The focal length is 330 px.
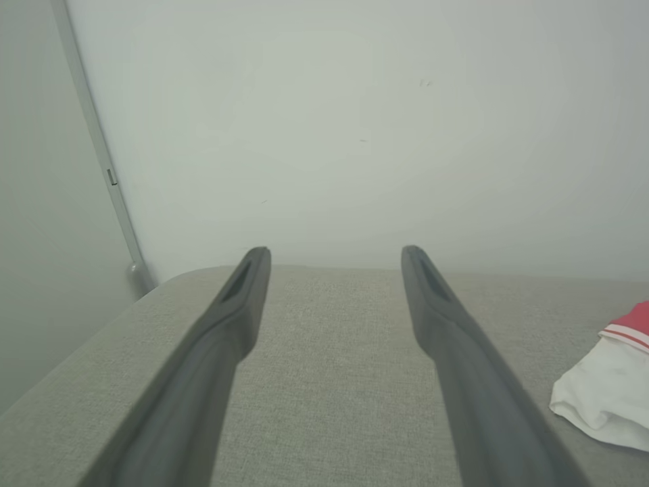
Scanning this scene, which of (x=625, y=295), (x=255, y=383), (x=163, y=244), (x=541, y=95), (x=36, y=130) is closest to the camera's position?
(x=255, y=383)

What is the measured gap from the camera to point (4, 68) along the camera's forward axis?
0.50m

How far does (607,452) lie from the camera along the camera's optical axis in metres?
0.20

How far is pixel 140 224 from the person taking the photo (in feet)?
2.57

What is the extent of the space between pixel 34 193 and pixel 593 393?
79.8 cm

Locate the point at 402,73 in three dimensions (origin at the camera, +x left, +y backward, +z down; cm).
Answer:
(-12.7, -52.5, -27.9)

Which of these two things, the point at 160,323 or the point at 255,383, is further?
the point at 160,323

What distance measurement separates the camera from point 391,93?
21.33 inches

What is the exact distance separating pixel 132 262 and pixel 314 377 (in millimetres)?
684

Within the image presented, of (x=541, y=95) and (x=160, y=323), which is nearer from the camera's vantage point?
(x=160, y=323)

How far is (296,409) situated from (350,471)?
66 mm

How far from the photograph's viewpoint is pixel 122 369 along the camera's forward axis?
0.34m

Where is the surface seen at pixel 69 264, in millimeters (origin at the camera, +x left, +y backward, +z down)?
(488, -657, 41)

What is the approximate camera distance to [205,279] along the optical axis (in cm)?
50.8

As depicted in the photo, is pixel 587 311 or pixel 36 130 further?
pixel 36 130

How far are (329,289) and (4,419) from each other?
0.34 m

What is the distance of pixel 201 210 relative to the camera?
72.8cm

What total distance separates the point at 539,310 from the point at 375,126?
389mm

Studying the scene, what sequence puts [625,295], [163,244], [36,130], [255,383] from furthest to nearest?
1. [163,244]
2. [36,130]
3. [625,295]
4. [255,383]

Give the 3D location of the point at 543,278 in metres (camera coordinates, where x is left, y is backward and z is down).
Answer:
(-0.273, -0.393, 0.044)

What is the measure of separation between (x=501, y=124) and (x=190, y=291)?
551mm

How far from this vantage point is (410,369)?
0.938 feet

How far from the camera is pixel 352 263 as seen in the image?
0.70 metres
